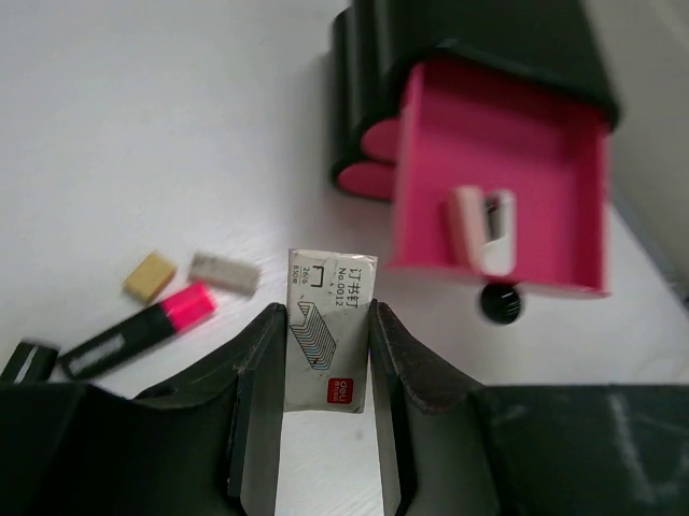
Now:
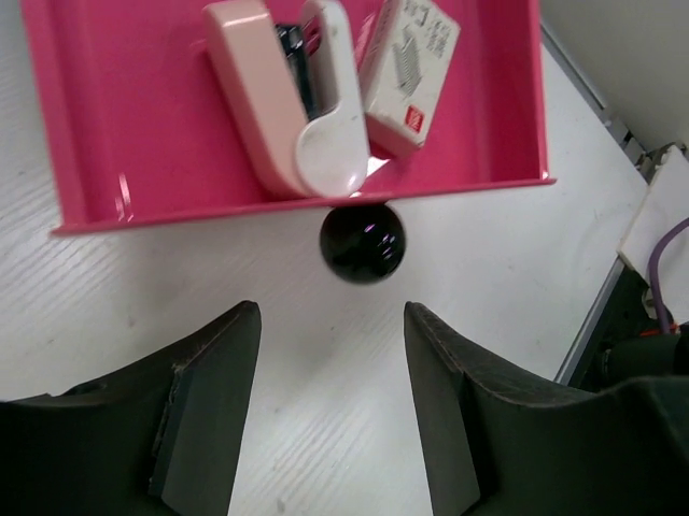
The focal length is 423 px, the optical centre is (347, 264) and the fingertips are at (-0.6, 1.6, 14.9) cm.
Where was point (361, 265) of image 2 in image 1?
[497, 312]
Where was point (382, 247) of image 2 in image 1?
[508, 308]
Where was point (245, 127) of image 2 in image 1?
[458, 238]
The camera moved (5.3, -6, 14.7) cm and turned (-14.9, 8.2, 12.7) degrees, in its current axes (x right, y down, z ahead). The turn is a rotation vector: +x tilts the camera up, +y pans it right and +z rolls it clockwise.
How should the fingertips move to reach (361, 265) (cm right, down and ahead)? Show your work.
Same point in image 1: (497, 312)
Lens distortion: small
With the camera's turn undone = (497, 312) rotated by (14.9, -8.2, -12.7) degrees = (428, 175)
Parallax in y = 175 − 265 = -90 px
Pixels from centre = 175 − 264 = -89 px
Depth = (focal length × move down − pixels from centre × move ahead) ÷ parallax = (423 × (-6) − (-89) × 14.7) ÷ (-90) = (-2538 − (-1308.3)) ÷ (-90) = -1229.7 ÷ (-90) = 13.7 cm
Right of the camera = (x − centre x) × depth ÷ focal length = (361 − 347) × 13.7 ÷ 423 = 0.5 cm
Down from the camera = (y − centre y) × depth ÷ focal length = (265 − 264) × 13.7 ÷ 423 = 0.0 cm
Offset = (right, down, depth) − fingertips = (0.5, 0.0, 13.7) − (-0.6, 1.6, 14.9) = (1.1, -1.6, -1.2) cm
Between the fingers? no
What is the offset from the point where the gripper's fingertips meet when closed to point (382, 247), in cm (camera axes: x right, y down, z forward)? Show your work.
Same point in image 1: (508, 308)
Lens distortion: small
With the camera's turn undone = (508, 308) rotated by (14.9, -8.2, -12.7) degrees = (438, 169)
Parallax in y = 169 − 247 = -78 px
Pixels from centre = 169 − 264 = -95 px
Depth = (focal length × move down − pixels from centre × move ahead) ÷ parallax = (423 × (-6) − (-95) × 14.7) ÷ (-78) = (-2538 − (-1396.5)) ÷ (-78) = -1141.5 ÷ (-78) = 14.6 cm
Right of the camera = (x − centre x) × depth ÷ focal length = (382 − 347) × 14.6 ÷ 423 = 1.2 cm
Down from the camera = (y − centre y) × depth ÷ focal length = (247 − 264) × 14.6 ÷ 423 = -0.6 cm
Offset = (right, down, depth) − fingertips = (1.2, -0.6, 14.6) − (-0.6, 1.6, 14.9) = (1.8, -2.2, -0.3) cm
Between the fingers? maybe
